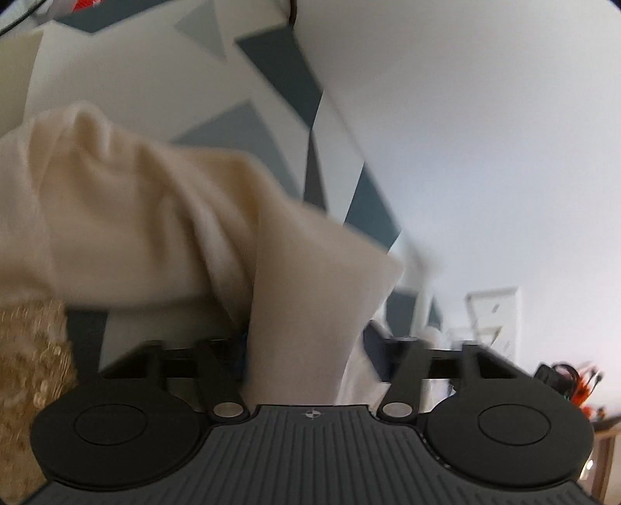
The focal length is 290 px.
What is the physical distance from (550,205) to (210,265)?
1.252 feet

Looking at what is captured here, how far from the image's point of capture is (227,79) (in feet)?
0.57

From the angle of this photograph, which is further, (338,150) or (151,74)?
(338,150)

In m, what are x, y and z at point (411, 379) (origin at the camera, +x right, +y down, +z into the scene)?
(0.028, 0.034, 0.074)

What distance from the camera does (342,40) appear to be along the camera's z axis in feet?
0.73

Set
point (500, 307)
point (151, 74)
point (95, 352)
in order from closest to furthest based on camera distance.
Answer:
point (95, 352), point (151, 74), point (500, 307)

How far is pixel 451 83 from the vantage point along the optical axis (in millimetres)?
222

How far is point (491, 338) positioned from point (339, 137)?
19.85 inches

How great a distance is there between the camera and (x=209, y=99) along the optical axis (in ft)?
0.53

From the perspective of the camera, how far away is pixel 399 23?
0.633 feet

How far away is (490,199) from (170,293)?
0.35m

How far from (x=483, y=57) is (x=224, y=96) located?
0.24 metres

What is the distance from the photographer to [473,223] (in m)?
0.34

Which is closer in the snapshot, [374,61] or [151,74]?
[151,74]

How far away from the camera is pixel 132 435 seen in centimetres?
4.5

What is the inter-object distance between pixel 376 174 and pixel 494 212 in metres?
0.16

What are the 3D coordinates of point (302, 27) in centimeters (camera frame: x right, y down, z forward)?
(-0.9, -23.0, 22.0)

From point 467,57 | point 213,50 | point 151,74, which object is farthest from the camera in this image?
point 467,57

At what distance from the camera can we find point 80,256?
3.45 inches

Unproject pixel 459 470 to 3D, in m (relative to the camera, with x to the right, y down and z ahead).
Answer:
(0.028, 0.040, 0.039)

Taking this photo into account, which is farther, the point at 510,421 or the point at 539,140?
the point at 539,140

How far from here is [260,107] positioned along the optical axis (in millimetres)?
196

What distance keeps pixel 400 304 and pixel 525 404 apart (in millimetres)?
300
